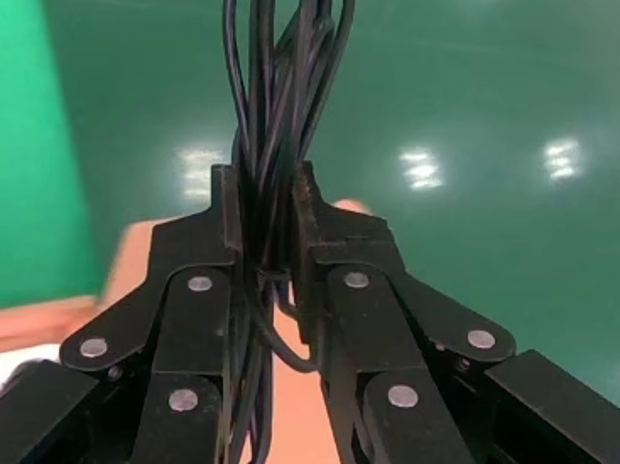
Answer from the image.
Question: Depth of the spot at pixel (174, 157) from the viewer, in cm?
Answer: 56.3 centimetres.

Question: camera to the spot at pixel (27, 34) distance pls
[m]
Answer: 0.514 metres.

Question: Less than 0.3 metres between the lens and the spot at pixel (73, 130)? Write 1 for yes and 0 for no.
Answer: 0

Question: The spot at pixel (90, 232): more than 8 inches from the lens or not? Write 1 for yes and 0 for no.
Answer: 1

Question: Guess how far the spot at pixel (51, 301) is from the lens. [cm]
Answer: 45.5 centimetres.

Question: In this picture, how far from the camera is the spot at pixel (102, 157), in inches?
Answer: 20.5 inches.

